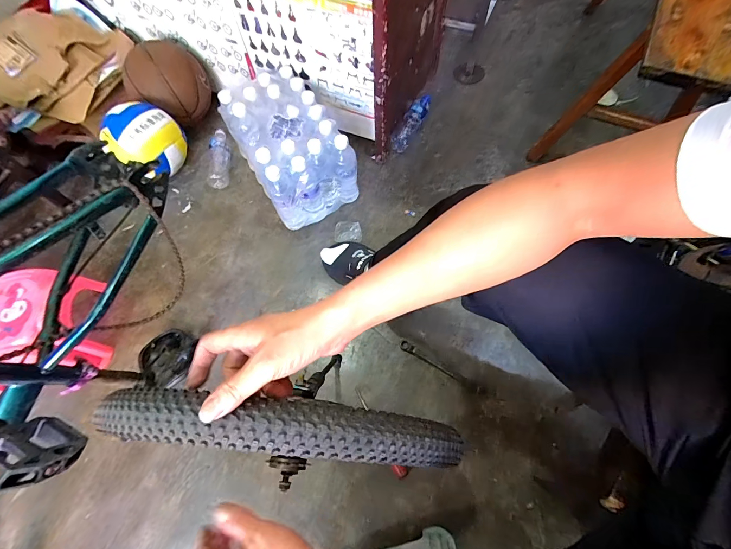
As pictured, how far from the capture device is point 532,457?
2.241 feet

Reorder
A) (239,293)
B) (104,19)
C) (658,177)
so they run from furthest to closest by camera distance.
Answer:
(104,19) → (239,293) → (658,177)

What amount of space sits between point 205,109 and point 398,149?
25.06 inches

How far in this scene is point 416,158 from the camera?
3.311 ft

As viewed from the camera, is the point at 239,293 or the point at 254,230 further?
the point at 254,230

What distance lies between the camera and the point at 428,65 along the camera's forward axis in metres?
0.974

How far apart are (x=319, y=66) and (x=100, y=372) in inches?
34.08

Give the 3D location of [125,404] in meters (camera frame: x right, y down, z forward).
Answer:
(-0.234, 0.127, 0.320)

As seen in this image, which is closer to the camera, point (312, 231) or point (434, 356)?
point (434, 356)

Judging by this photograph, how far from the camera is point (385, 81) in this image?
76.8 cm

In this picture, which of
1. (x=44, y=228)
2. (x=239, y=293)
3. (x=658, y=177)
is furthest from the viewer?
(x=239, y=293)

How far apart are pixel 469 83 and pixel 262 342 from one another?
4.085 ft

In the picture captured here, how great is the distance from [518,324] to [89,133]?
54.92 inches

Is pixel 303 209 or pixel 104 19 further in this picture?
pixel 104 19

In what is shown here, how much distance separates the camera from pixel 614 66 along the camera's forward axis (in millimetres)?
715

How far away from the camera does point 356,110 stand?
3.161 feet

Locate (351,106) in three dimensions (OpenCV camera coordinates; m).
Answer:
(-0.042, -0.488, 0.955)

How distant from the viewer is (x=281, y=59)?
907mm

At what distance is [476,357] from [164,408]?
2.192ft

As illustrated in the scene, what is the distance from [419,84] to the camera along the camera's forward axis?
1.070m

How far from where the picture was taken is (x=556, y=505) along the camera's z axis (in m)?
0.646

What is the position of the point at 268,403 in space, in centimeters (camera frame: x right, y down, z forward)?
(-8.7, 11.6, 29.5)

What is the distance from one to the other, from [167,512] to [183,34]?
1255 mm
